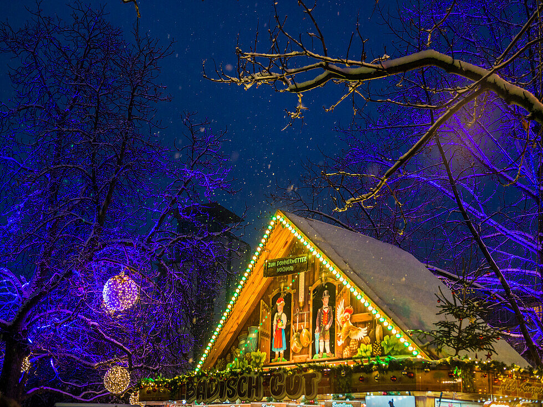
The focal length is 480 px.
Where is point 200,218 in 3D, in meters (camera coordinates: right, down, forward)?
(-3.04, 0.65, 20.40)

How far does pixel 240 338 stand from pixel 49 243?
669cm

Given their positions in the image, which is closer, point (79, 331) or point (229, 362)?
point (229, 362)

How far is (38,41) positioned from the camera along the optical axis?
16161 millimetres

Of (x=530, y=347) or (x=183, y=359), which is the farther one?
(x=183, y=359)

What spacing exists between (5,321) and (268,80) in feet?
40.7

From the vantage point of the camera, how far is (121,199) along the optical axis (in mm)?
16930

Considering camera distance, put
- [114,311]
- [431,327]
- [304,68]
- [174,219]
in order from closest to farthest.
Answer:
[304,68] < [431,327] < [114,311] < [174,219]

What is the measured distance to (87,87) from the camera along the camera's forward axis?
16479 mm

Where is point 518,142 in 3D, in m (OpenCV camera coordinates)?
(7.95, -1.97, 15.51)

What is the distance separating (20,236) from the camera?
13.7 meters

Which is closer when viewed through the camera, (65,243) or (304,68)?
(304,68)

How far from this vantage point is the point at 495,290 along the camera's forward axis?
14.2 meters

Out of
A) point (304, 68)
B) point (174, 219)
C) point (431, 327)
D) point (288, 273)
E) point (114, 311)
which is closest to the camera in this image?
point (304, 68)

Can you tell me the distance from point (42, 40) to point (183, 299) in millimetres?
10079

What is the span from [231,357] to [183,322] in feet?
29.9

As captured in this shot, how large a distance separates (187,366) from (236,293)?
513 inches

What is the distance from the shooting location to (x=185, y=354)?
21.9 meters

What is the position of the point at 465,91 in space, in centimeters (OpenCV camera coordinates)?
(248, -144, 615)

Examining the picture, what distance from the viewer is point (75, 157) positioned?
1636 centimetres

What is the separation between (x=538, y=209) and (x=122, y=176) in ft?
45.1

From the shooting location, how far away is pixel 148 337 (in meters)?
15.1

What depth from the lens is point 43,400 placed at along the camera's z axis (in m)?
30.5
